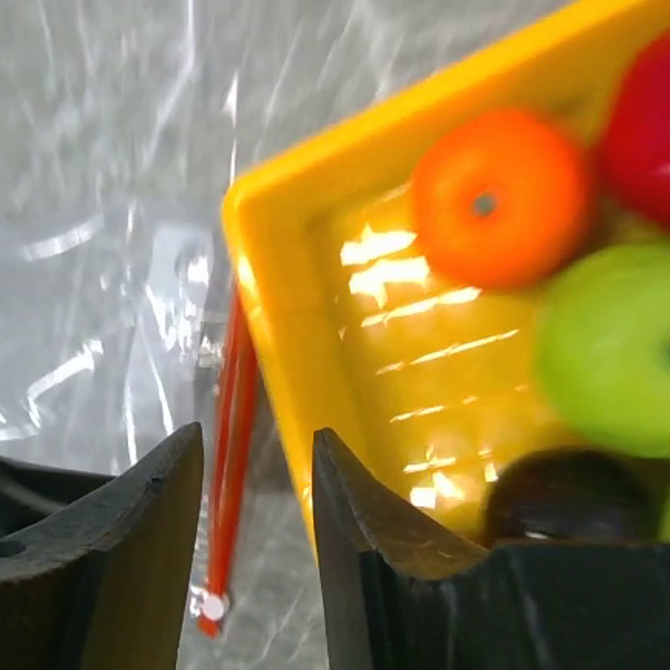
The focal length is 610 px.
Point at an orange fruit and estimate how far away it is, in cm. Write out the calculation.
Location: (502, 189)
Opposite edges: (412, 199), (592, 199)
Size in the image = 592 - 412 = 180 px
Physical size ≈ 6.7 cm
Distance from the camera = focal length * physical size / size in the image = 610 * 6.7 / 180 = 22.7 cm
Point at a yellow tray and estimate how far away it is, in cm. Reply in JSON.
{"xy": [392, 355], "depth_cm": 31.3}
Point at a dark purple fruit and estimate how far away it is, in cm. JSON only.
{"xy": [581, 494], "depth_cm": 22.7}
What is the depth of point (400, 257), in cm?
30.7
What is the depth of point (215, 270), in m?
0.37
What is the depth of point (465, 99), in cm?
23.8
